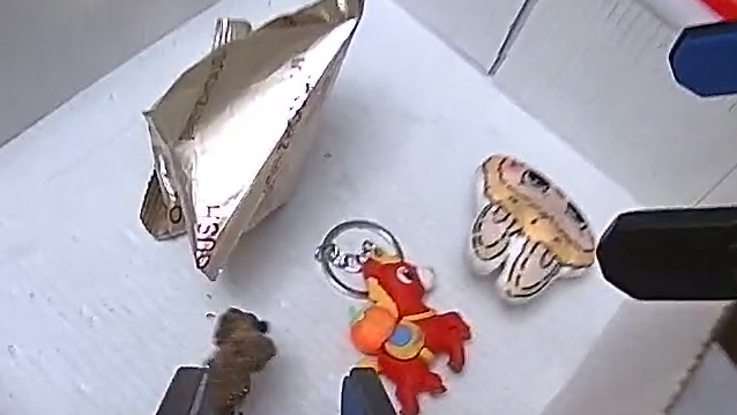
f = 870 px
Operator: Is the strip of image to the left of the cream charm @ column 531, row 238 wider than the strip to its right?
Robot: yes
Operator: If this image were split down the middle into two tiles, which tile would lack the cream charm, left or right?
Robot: left
